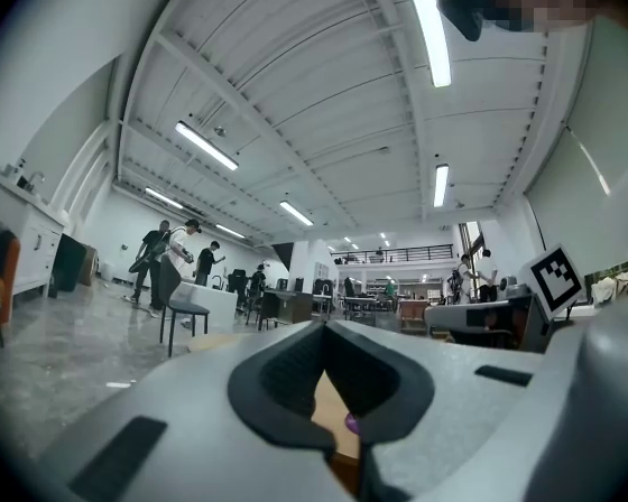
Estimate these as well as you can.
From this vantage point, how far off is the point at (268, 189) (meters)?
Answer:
3.68 m
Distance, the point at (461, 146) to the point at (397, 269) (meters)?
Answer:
3.68 m
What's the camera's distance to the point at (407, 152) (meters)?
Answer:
2.20 m
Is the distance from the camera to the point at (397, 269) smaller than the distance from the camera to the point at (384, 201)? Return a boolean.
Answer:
false
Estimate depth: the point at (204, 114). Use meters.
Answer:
1.85 m
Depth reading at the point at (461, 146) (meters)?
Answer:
1.77 m
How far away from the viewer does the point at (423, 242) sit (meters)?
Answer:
4.61 m
